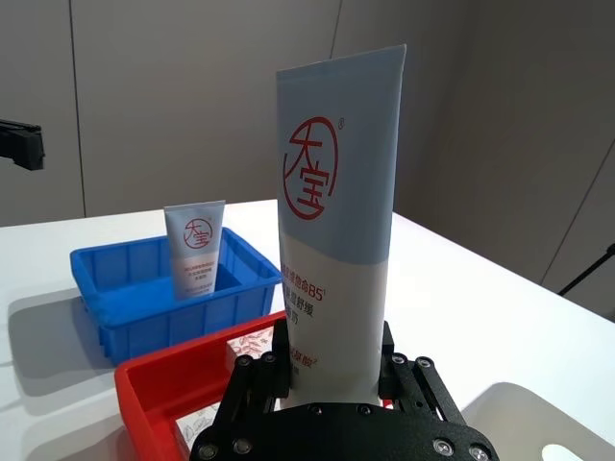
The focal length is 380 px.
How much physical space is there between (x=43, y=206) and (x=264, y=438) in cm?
147.3

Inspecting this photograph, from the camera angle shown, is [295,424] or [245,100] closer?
[295,424]

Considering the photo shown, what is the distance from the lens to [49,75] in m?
1.12

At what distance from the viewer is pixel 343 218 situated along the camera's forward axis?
0.12m

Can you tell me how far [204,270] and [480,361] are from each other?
45.5 centimetres

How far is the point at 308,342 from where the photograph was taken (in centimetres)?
14.3

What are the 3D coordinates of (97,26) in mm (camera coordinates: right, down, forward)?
(-645, -630, 1138)

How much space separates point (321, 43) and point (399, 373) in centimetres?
170.8

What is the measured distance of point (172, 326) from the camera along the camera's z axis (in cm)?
43.6

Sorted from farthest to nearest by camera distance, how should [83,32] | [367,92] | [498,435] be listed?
[83,32]
[498,435]
[367,92]

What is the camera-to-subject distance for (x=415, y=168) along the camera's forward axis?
1.89m

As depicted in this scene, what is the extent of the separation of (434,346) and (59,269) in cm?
60.3

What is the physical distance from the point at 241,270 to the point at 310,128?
0.48 m

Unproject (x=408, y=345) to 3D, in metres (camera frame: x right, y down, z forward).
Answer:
(0.158, 0.179, 0.597)

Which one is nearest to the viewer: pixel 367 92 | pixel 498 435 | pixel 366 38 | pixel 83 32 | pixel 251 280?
pixel 367 92

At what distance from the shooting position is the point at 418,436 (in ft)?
0.35

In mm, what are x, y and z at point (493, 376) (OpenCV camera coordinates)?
(282, 221, 573)

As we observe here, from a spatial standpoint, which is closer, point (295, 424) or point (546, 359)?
point (295, 424)

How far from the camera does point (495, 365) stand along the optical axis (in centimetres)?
59.5

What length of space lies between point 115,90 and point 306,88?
4.468 feet

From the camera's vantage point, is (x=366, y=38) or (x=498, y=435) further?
(x=366, y=38)

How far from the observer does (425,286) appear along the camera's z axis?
2.405ft

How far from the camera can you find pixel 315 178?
120 mm
